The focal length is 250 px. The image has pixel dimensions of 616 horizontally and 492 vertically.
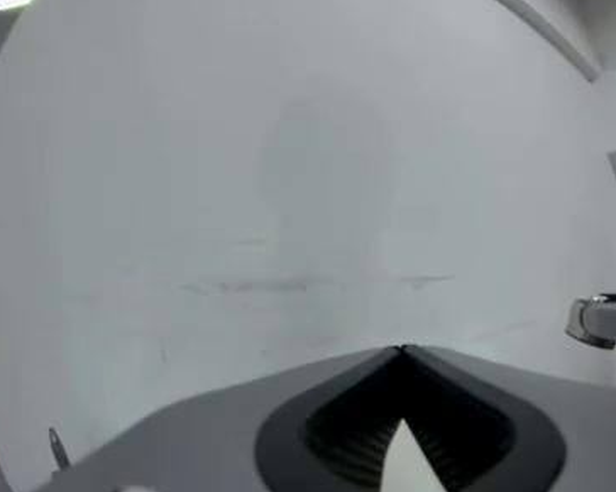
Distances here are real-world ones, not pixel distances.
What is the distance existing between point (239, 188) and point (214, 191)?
0.040 metres

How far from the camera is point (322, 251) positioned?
43.0cm

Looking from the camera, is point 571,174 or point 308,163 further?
point 571,174

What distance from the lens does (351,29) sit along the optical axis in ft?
1.493

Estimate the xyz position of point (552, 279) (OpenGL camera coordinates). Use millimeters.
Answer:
(714, -120, -531)

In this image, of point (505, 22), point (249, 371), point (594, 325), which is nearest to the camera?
point (594, 325)

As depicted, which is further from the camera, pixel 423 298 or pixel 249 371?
pixel 423 298

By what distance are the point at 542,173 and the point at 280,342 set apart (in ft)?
2.811

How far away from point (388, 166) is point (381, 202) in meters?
0.074

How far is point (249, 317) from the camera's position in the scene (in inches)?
16.04

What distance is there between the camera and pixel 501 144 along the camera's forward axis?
1.697 ft

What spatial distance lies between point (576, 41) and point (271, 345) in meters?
1.955

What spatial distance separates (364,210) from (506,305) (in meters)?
0.442

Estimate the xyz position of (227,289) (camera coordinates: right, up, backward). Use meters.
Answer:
(-0.124, -0.067, -0.405)

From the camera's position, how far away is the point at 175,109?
40.0 centimetres

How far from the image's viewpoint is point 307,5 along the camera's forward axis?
0.440m

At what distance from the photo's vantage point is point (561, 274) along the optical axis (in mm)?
542

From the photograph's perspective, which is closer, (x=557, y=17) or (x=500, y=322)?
(x=500, y=322)

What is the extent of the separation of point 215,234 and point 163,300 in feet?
0.422

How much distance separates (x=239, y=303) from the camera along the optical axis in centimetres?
40.6

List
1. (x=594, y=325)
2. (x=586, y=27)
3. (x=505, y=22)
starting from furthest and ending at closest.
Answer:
(x=586, y=27) > (x=505, y=22) > (x=594, y=325)

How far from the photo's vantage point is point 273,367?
0.408 metres

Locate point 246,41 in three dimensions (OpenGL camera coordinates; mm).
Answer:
(-143, 381, -420)
